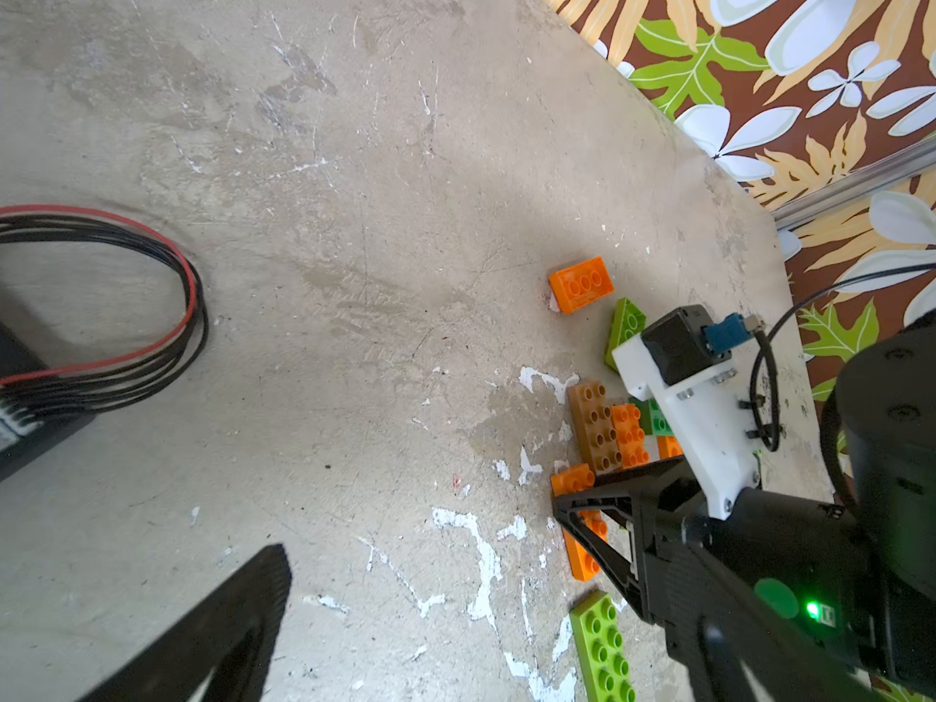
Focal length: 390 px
the orange brick near (581,284) lateral offset from jaws	7.9 centimetres to the right
the orange brick near (581,284) distance along gripper axis	24.5 centimetres
